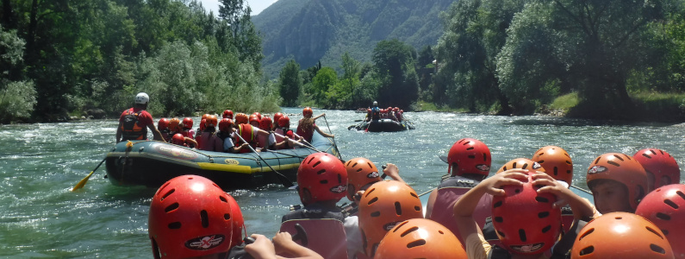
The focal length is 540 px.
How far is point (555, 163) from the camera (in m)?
3.840
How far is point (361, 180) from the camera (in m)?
4.242
